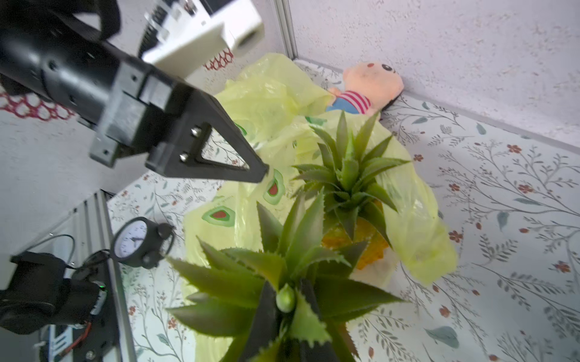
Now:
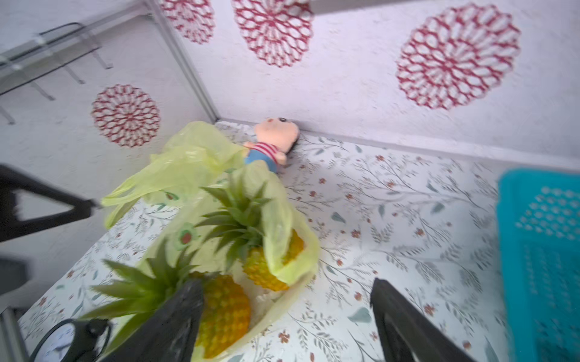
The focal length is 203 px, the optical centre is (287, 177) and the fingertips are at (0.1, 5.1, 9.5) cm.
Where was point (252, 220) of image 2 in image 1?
[362, 184]
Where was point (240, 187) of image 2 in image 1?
[364, 137]
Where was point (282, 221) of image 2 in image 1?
[421, 197]
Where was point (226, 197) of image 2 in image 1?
[337, 146]
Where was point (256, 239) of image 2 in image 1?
[359, 210]
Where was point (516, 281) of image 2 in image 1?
out of view
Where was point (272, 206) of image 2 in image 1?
[402, 172]
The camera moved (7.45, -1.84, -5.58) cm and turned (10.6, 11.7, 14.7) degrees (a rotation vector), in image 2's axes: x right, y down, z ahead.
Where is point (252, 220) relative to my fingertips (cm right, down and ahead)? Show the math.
Match in image 1: (362, 184)
Lens distortion: small
Corrected for the turn = (362, 184) rotated by (-10.6, -11.7, -14.7) degrees = (323, 207)
Parallax in x = 323 - 252 = 71 px
Pixels from centre = 323 - 287 = 36 px
Depth = (focal length × move right - pixels from centre × move ahead) / parallax = (203 × 7.45 - 36 × (-5.58)) / 71 = (1512.35 - (-200.88)) / 71 = 1713.23 / 71 = 24.1 cm
Right of the camera ≈ -4.1 cm
Down from the camera ≈ 4.8 cm
From the fingertips = (right, down, depth) - fingertips = (-4.1, 4.8, 24.1) - (0.1, 5.1, 9.5) = (-4.2, -0.3, 14.6) cm
Would closing now pinch that exact spot? no
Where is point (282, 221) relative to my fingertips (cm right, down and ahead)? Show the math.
Match in image 1: (421, 197)
Lens distortion: small
Corrected for the turn = (421, 197) rotated by (-10.6, -11.7, -14.7) degrees = (375, 204)
Parallax in x = 375 - 282 = 93 px
Pixels from centre = 375 - 287 = 88 px
Depth = (focal length × move right - pixels from centre × move ahead) / parallax = (203 × 7.45 - 88 × (-5.58)) / 93 = (1512.35 - (-491.04)) / 93 = 2003.39 / 93 = 21.5 cm
Right of the camera ≈ -0.5 cm
Down from the camera ≈ 4.4 cm
From the fingertips = (right, down, depth) - fingertips = (-0.5, 4.4, 21.5) - (0.1, 5.1, 9.5) = (-0.6, -0.7, 12.0) cm
Would closing now pinch that exact spot? no
